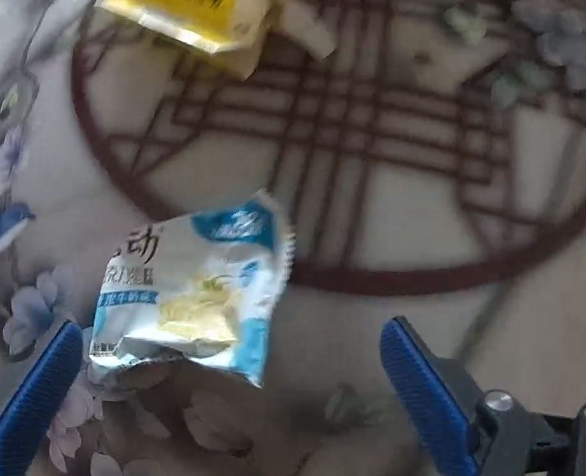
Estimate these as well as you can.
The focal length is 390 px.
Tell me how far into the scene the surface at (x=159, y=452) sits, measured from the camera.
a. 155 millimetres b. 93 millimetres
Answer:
a.
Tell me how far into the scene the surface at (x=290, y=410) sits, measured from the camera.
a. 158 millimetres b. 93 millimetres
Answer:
a.
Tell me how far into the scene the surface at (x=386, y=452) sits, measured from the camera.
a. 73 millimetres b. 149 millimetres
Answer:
b.
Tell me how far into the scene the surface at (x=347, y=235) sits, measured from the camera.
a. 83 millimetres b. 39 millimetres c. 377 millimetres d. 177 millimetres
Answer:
d.
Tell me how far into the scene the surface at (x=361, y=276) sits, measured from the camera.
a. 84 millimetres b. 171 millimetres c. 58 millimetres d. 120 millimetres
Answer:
b.
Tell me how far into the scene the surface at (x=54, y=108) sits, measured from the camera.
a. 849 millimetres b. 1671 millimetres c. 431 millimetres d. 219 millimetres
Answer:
d.
